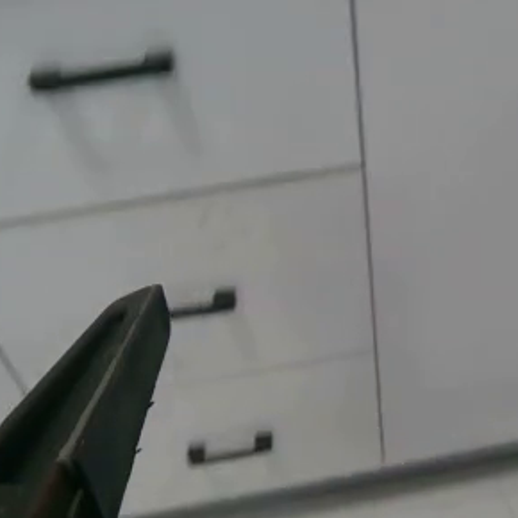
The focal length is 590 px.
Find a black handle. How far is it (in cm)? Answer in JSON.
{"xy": [52, 79], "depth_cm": 43.4}
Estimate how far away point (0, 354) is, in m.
0.602
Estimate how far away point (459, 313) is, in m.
0.657
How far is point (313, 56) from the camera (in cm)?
45.8
